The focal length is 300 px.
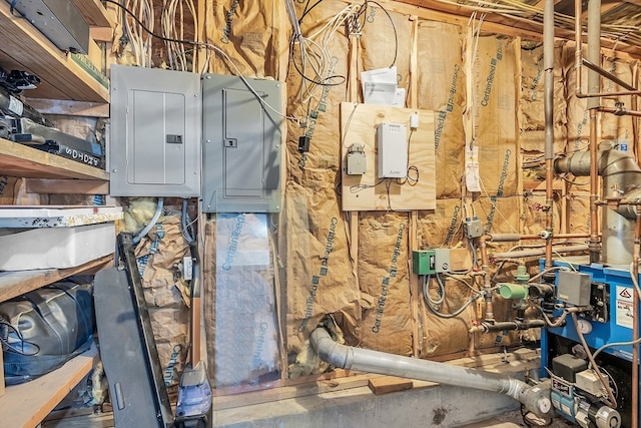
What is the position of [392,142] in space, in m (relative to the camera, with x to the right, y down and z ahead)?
(0.46, -0.45, 1.93)

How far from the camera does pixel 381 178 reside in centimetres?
197

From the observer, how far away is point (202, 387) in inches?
56.0

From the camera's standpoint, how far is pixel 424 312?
207cm

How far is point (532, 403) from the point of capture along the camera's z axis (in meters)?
1.69

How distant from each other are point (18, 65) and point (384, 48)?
184cm

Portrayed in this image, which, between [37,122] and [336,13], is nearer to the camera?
[37,122]

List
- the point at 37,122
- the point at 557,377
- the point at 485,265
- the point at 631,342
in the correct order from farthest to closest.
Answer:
the point at 485,265
the point at 557,377
the point at 631,342
the point at 37,122

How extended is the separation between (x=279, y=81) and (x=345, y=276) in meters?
1.25

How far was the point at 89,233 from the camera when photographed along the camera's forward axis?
1.20 meters

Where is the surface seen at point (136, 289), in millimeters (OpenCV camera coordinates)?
(-856, 350, 1415)

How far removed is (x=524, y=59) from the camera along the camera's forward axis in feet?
7.77

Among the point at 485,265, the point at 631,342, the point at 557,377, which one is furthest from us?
the point at 485,265

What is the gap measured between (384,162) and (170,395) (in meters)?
1.83

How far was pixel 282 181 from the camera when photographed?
1.83 m

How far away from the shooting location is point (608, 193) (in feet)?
5.34

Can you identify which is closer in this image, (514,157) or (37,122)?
(37,122)

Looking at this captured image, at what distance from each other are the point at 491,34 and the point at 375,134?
1.24 metres

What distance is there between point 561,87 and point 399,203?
176 cm

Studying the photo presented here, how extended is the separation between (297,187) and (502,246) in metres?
1.58

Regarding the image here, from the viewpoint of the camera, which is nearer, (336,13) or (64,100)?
(64,100)

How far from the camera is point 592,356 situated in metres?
1.52

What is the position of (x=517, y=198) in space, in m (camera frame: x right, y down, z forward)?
(1.48, -0.11, 2.29)
